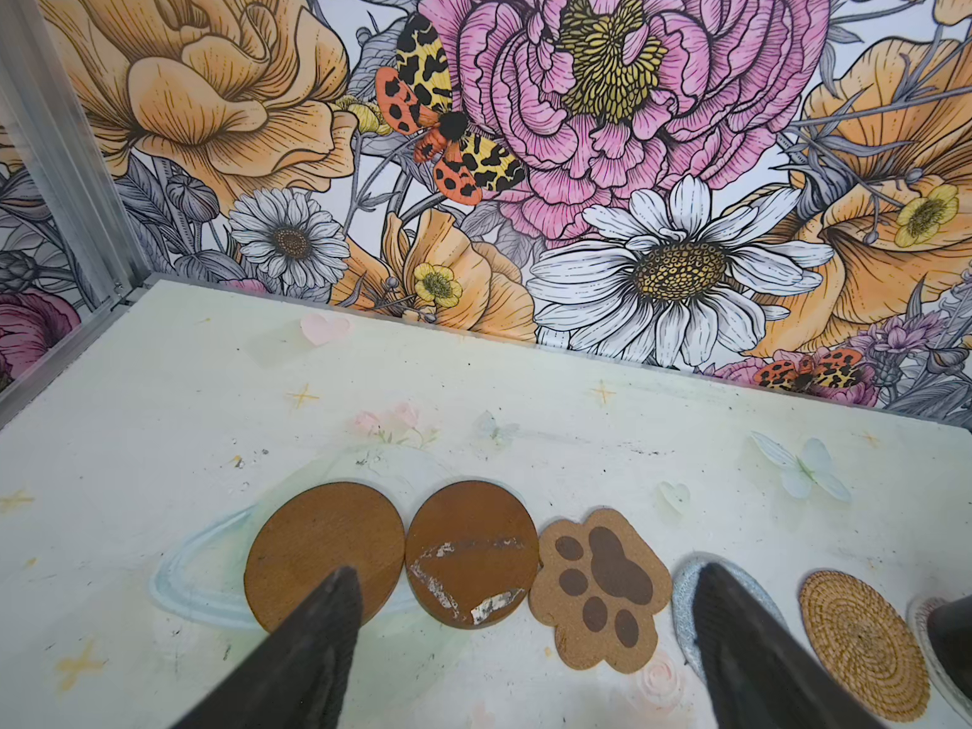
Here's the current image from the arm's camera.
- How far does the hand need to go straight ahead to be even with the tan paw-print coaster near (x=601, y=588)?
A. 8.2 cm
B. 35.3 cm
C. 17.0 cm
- C
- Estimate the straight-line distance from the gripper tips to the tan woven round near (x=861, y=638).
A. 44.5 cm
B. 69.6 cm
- A
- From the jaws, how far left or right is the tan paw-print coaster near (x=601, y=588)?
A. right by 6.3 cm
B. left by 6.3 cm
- A
